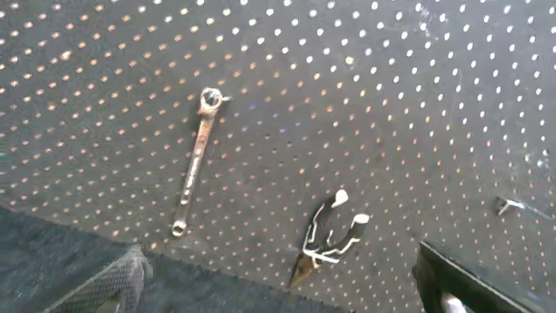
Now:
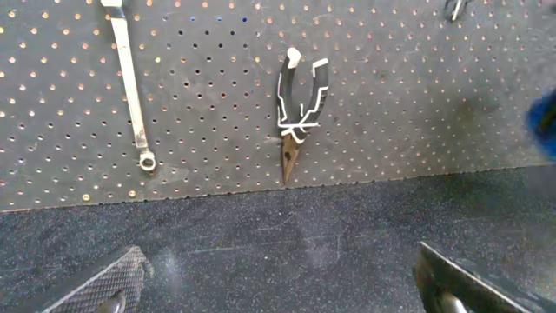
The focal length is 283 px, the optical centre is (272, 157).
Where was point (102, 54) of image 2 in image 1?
[181, 136]
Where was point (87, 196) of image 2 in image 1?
[115, 233]
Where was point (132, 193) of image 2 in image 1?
[154, 245]
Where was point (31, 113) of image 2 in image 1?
[105, 158]
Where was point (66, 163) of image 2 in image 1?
[113, 202]
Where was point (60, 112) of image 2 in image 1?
[127, 165]
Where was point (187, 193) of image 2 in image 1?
[199, 262]
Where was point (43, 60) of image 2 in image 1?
[134, 125]
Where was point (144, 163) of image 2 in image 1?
[175, 228]
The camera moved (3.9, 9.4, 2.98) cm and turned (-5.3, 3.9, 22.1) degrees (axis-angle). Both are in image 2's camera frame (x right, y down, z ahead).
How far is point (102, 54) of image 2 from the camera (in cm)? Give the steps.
In image 1: (181, 136)
Lens distortion: small
Corrected for the turn = (181, 136) rotated by (5.3, -3.9, -22.1) degrees = (153, 150)
Parallax in y = 150 - 54 = 96 px
Pixels from centre = 150 - 157 = -7 px
Depth = (focal length * move down - pixels from centre * move ahead) / parallax = (283 * 9.4 - (-7) * 2.98) / 96 = (2660.2 - (-20.86)) / 96 = 2681.06 / 96 = 27.9 cm
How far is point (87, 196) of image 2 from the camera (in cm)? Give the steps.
In image 1: (115, 233)
Lens distortion: small
Corrected for the turn = (115, 233) rotated by (5.3, -3.9, -22.1) degrees = (131, 265)
Parallax in y = 265 - 196 = 69 px
Pixels from centre = 265 - 157 = 108 px
Depth = (focal length * move down - pixels from centre * move ahead) / parallax = (283 * 9.4 - 108 * 2.98) / 69 = (2660.2 - 321.84) / 69 = 2338.36 / 69 = 33.9 cm
